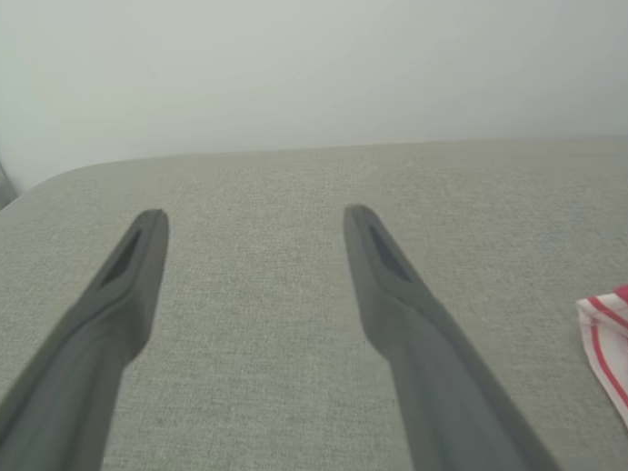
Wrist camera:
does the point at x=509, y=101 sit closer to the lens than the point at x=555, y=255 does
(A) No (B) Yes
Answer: (A)
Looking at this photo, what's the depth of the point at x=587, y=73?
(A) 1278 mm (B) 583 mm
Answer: (B)
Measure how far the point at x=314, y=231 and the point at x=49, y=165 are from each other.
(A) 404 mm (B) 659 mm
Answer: (B)
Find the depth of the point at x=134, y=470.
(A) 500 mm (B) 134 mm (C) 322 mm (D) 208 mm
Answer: (D)
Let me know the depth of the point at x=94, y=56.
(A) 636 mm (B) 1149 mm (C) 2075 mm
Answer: (A)
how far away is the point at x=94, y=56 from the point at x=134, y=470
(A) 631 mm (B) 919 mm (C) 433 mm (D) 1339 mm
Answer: (A)
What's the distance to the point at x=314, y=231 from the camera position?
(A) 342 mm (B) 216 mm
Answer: (A)
